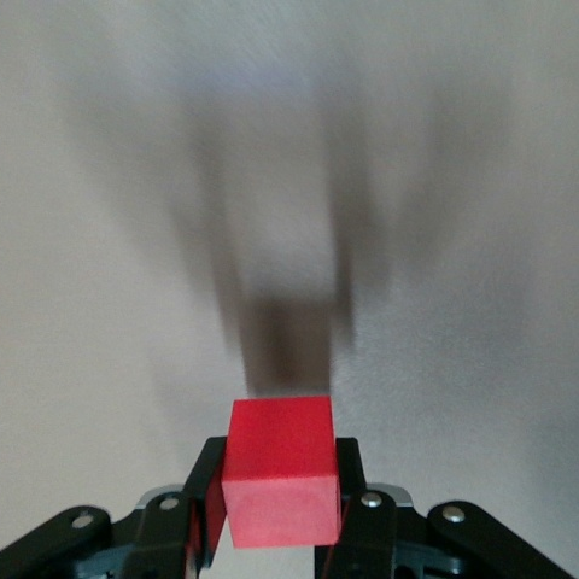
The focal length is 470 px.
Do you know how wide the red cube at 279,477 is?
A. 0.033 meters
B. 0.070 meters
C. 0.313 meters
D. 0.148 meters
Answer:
A
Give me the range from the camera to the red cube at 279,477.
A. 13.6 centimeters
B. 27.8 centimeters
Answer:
A
